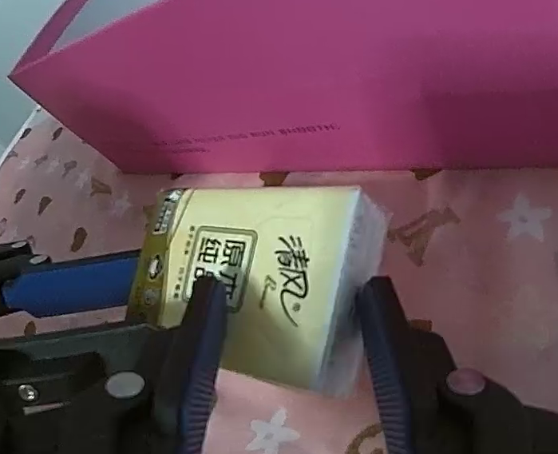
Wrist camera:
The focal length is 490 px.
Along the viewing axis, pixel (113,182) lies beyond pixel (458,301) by 0.176 m.
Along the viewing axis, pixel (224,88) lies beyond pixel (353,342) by 0.062 m.
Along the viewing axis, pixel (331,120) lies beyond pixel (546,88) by 0.055 m.
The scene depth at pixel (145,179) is 0.304 m.
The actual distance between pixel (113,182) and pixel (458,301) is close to 0.252 m.
